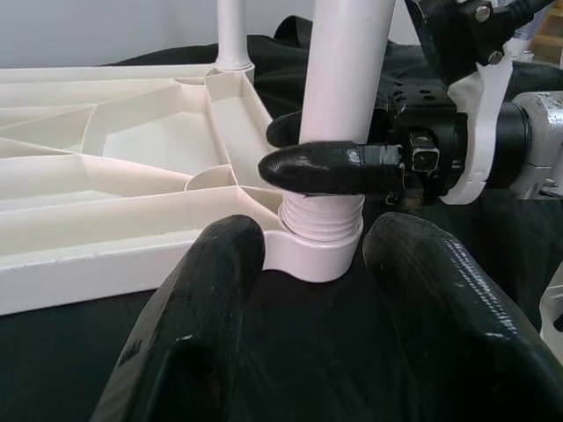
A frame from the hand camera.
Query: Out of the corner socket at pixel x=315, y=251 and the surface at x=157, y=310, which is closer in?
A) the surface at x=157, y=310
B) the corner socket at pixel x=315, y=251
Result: A)
